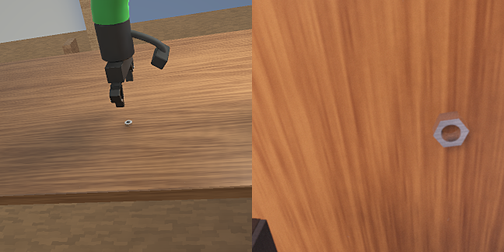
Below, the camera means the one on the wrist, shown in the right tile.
**Along the approach vector, what's the offset from the TCP to the nut?**
7.6 cm more.

**I need to center on the nut. Shift left or right?**
Pretty sure it's right.

